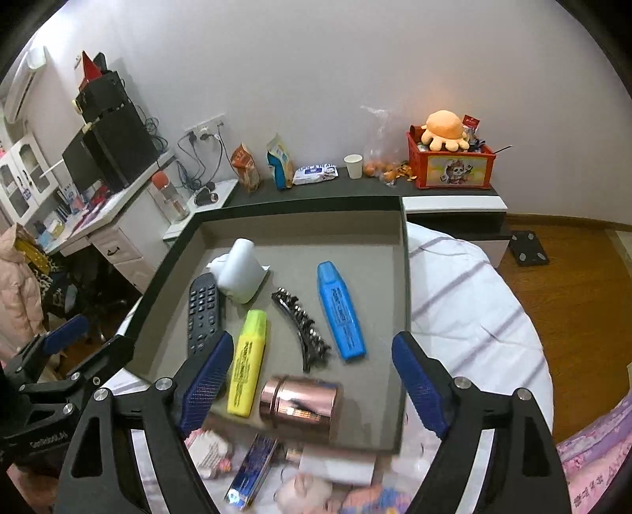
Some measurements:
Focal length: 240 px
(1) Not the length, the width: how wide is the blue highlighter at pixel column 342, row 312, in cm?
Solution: It measures about 2.7 cm.
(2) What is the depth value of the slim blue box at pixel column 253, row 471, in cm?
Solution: I'd estimate 14.4 cm.
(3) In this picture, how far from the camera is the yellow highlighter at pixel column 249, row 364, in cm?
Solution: I'd estimate 20.3 cm.
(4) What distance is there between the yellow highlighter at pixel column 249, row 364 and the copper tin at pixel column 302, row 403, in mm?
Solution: It's about 78 mm.
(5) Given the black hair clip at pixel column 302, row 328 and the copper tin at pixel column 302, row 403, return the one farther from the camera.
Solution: That's the black hair clip.
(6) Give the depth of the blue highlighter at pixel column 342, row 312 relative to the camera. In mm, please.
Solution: That's 216 mm.
